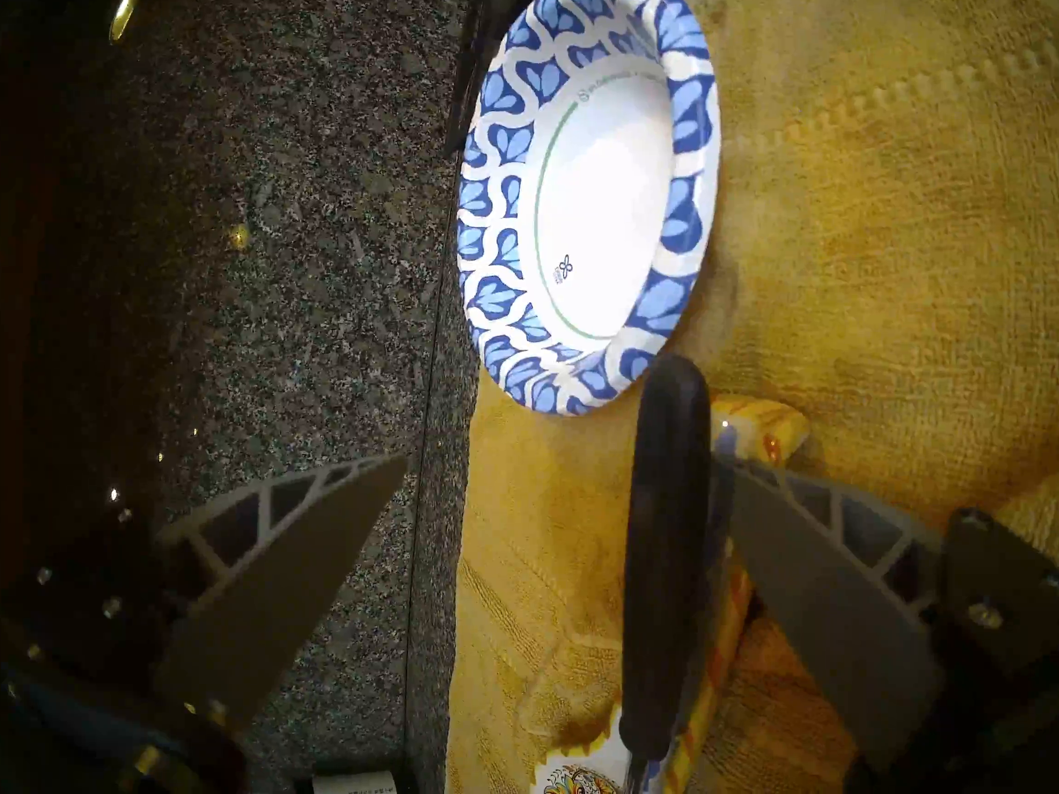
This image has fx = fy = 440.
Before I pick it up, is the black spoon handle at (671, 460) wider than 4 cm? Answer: nope
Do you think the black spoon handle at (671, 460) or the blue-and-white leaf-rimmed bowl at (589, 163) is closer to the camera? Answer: the black spoon handle
